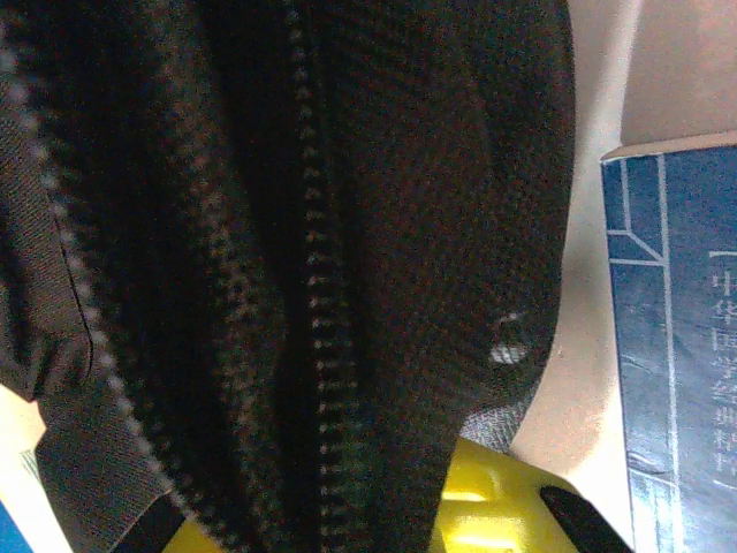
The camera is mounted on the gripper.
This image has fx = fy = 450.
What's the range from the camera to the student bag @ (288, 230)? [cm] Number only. 5.5
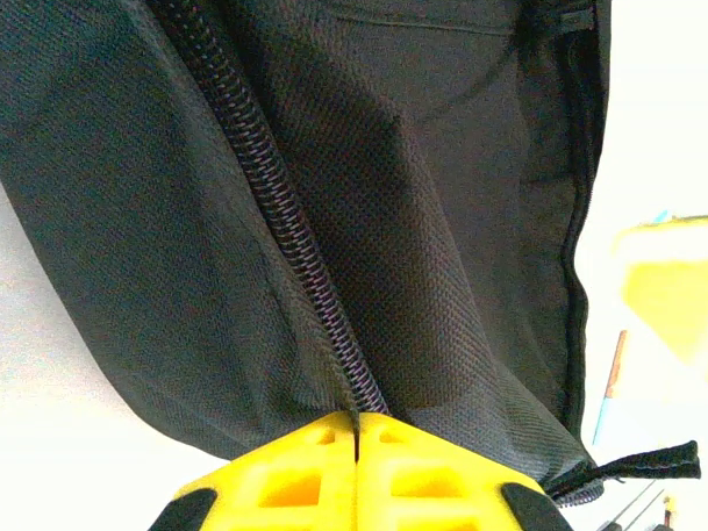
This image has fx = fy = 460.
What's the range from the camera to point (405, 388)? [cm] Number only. 11.0
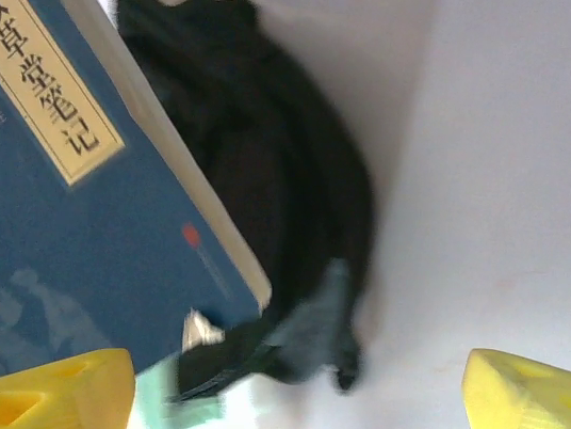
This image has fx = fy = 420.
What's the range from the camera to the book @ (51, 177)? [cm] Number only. 16.2
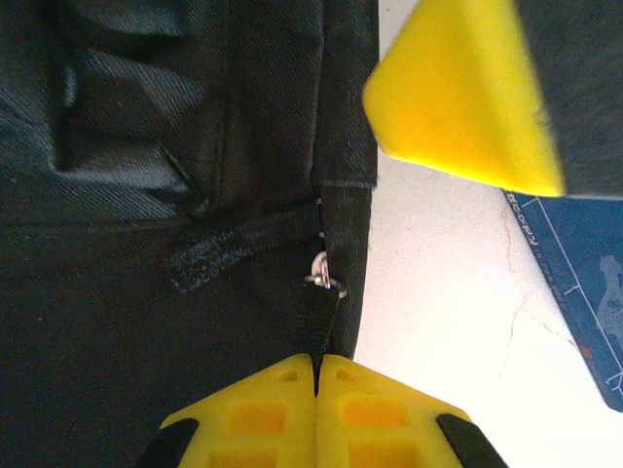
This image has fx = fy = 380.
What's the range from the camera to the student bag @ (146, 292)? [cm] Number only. 16.2
